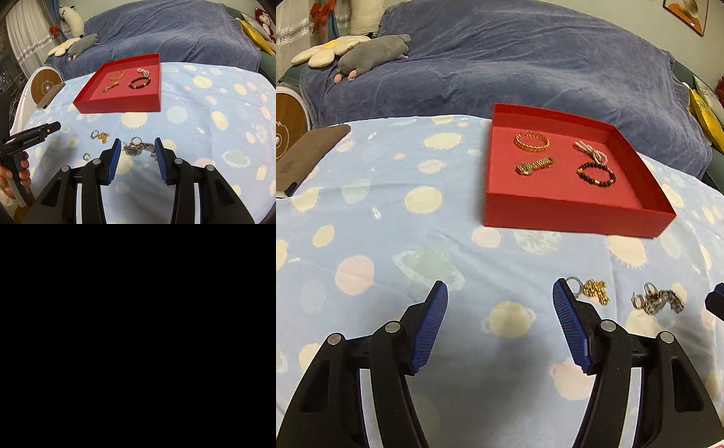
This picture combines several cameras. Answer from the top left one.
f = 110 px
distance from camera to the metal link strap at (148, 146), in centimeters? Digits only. 19.3
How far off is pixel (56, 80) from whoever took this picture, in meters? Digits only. 0.992
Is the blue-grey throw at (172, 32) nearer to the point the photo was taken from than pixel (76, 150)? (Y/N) N.
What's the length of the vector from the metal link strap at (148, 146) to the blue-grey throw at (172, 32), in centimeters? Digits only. 99.8
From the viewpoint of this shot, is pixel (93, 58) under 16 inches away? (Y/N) N.
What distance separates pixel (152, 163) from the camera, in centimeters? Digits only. 16.9
